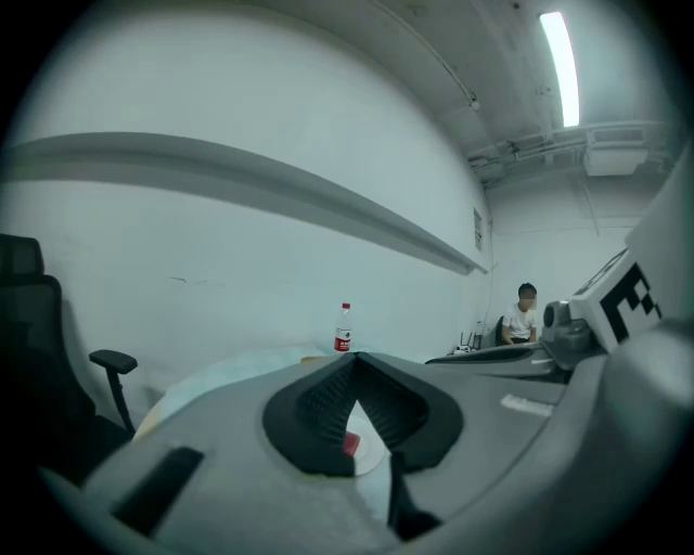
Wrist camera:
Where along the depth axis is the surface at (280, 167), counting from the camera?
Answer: 58.4 cm
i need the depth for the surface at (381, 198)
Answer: 83.7 cm
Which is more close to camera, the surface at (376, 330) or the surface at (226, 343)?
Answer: The surface at (226, 343)
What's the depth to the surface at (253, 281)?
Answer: 65.5 cm
